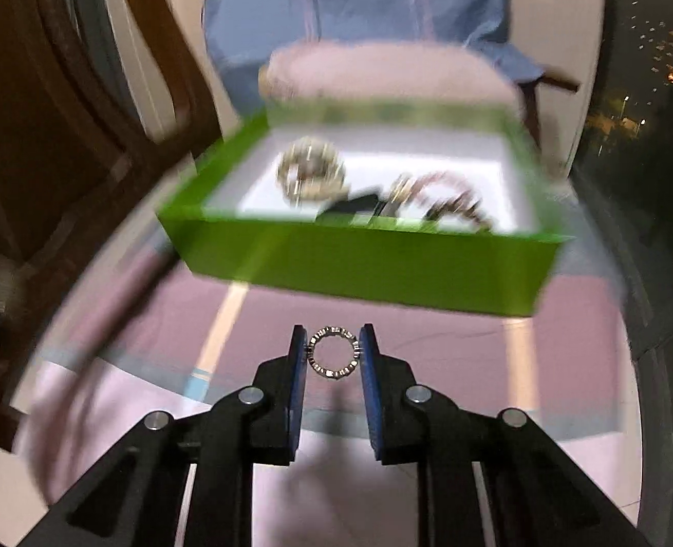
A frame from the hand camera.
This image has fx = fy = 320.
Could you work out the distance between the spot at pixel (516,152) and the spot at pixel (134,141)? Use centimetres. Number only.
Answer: 33.9
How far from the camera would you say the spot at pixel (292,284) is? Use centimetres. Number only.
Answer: 22.4
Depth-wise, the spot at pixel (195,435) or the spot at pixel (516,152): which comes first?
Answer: spot at pixel (195,435)
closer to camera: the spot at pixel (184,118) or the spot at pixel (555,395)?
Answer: spot at pixel (555,395)
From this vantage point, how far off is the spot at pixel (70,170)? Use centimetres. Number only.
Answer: 17.2
